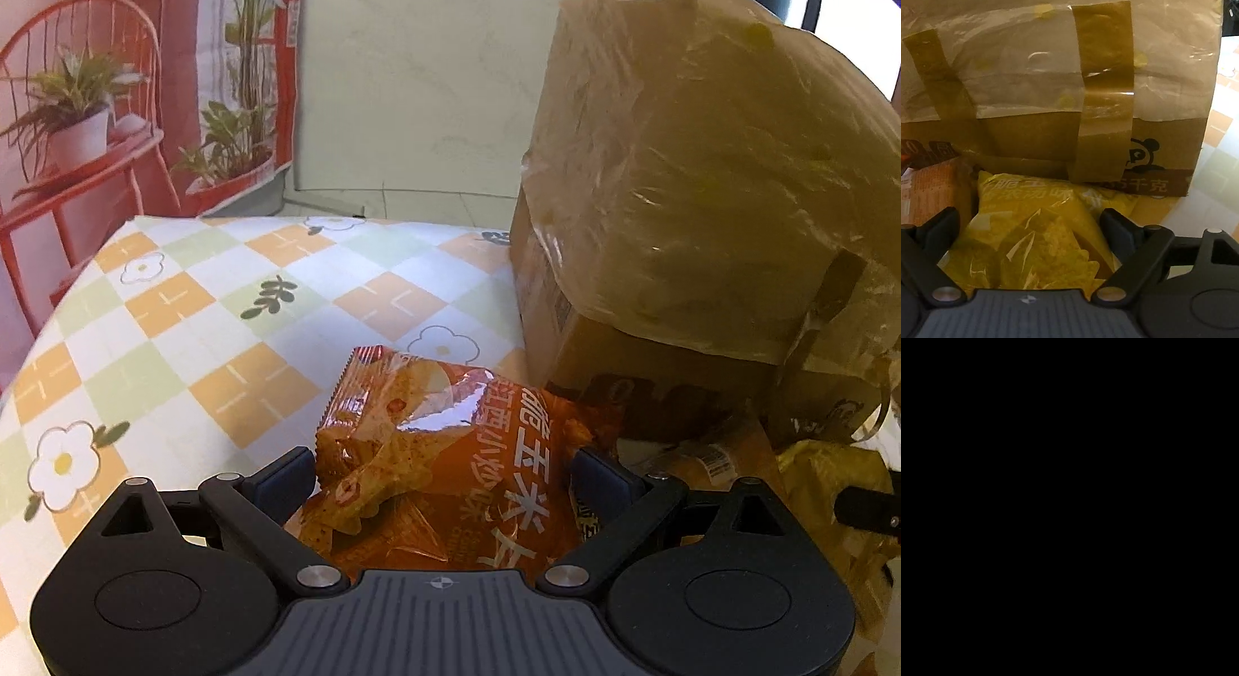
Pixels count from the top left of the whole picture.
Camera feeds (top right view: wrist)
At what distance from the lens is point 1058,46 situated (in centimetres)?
13.7

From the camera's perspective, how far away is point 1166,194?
0.220 meters

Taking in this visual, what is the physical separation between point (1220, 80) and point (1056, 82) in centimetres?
27.3

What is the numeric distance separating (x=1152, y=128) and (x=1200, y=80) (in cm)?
4.5

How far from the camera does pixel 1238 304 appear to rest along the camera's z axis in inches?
2.03

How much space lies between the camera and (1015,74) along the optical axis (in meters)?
0.155

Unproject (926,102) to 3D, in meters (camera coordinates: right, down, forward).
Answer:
(-0.107, -0.049, 0.186)

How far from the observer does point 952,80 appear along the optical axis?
16.5 centimetres

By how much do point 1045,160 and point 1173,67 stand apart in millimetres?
115

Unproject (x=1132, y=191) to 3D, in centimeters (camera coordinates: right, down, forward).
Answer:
(5.2, 1.9, 22.4)

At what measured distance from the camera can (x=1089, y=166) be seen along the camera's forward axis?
182 mm

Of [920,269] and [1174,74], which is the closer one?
[920,269]

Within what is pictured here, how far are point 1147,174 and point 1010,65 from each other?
124 millimetres

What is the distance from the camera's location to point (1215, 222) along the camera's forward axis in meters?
0.201

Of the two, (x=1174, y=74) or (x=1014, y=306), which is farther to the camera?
(x=1174, y=74)

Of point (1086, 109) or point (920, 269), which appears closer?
point (920, 269)

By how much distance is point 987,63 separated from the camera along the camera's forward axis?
0.498 ft

